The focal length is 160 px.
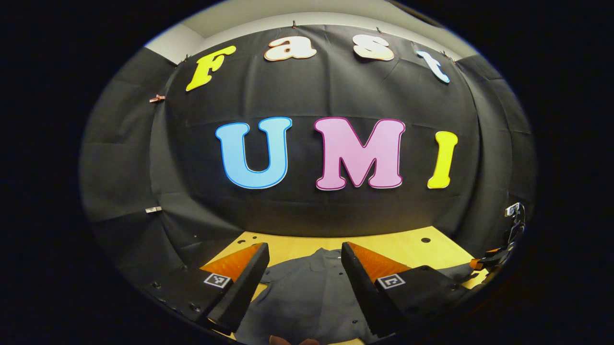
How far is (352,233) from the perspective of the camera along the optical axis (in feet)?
2.258

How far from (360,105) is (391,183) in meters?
0.376

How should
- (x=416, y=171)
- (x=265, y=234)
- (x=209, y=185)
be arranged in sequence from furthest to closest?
(x=265, y=234) → (x=209, y=185) → (x=416, y=171)

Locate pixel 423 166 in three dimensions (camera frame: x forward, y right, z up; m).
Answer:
(0.538, 0.522, 0.049)

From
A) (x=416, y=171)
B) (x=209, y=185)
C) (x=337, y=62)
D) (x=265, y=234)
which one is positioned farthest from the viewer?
(x=265, y=234)

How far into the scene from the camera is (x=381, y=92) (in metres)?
0.479

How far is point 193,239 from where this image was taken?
2.087ft

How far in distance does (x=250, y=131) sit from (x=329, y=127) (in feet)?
1.010

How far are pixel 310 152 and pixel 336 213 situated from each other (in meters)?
0.331

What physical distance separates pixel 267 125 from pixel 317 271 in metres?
0.643

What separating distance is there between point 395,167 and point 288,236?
0.635 metres

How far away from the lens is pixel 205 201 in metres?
0.670

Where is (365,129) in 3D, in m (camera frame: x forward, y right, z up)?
(0.523, 0.221, 0.199)

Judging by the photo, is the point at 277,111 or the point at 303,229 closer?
the point at 277,111

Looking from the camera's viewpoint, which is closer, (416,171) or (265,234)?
(416,171)

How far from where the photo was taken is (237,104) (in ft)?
1.735

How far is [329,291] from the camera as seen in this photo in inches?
13.01

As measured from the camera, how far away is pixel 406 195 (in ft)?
1.885

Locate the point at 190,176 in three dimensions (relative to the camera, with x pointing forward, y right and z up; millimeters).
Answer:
(623, -590, 1)

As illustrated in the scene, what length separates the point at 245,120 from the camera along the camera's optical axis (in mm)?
544

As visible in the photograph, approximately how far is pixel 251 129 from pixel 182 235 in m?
0.773

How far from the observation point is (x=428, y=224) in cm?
61.2
